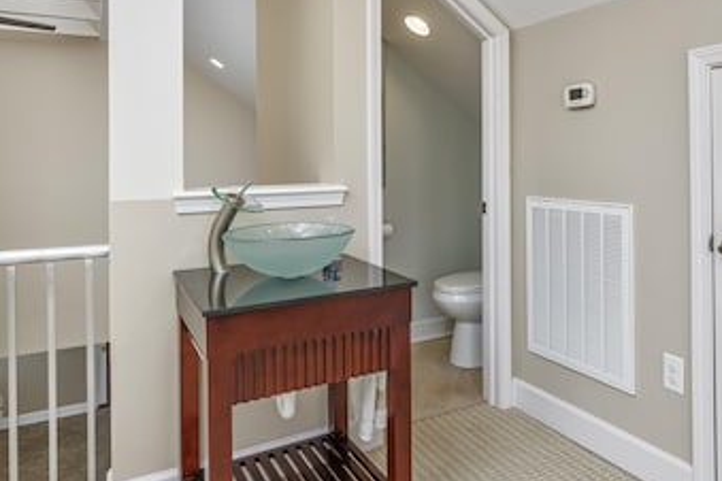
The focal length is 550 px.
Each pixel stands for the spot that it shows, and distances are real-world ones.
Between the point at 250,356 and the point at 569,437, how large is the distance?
4.94 ft

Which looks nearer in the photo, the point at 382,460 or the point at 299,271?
the point at 299,271

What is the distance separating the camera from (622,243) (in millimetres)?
1973

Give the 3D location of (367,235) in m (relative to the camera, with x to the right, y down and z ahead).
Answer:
(0.04, -0.03, 2.18)

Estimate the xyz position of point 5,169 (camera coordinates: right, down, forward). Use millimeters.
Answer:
(-2684, -583, 4371)

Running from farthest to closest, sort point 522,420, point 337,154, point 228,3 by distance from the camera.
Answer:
point 228,3 > point 522,420 > point 337,154

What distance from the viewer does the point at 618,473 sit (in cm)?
207

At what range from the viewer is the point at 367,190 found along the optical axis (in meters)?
2.15

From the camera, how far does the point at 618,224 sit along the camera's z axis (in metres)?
1.98

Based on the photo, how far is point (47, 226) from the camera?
181 inches

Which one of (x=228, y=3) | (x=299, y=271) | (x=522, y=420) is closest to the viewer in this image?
(x=299, y=271)

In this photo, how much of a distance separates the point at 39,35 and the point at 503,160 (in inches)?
150

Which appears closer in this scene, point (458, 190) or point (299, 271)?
point (299, 271)

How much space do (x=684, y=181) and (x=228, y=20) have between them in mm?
3169

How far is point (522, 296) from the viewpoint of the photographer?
2538 millimetres

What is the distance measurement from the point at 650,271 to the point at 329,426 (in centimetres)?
134

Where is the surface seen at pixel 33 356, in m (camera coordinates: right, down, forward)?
(-2.73, 0.92, 5.06)

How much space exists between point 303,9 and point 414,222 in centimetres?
167

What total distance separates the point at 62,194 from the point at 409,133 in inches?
114

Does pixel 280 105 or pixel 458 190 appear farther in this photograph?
pixel 458 190

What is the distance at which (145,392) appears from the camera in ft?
6.38

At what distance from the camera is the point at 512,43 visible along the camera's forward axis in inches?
94.3

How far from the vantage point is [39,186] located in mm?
4488
